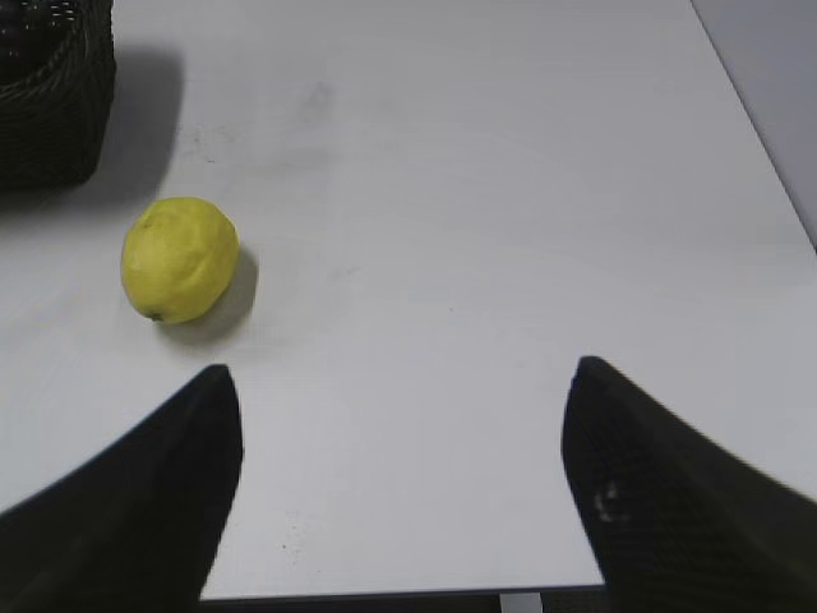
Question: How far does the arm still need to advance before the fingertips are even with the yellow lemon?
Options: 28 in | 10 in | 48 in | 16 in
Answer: 10 in

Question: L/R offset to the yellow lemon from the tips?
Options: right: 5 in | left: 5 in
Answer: left: 5 in

